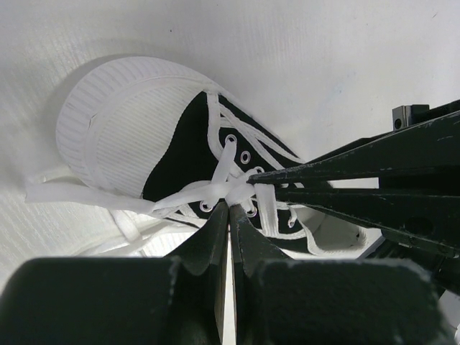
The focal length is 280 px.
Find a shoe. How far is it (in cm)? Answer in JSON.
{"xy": [157, 143], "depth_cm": 15.2}
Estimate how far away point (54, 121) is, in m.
0.153
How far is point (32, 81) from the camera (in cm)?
14.1
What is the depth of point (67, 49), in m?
0.145
